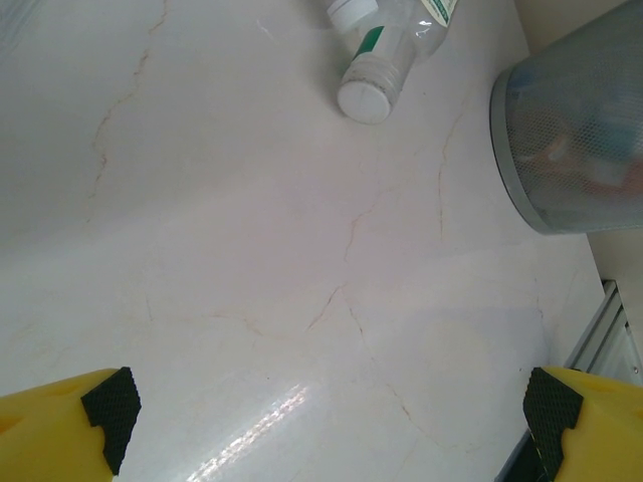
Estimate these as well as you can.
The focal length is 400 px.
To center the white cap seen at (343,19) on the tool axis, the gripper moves 1 centimetre to the right and 9 centimetres up.
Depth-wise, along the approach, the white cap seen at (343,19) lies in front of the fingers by 23 centimetres.
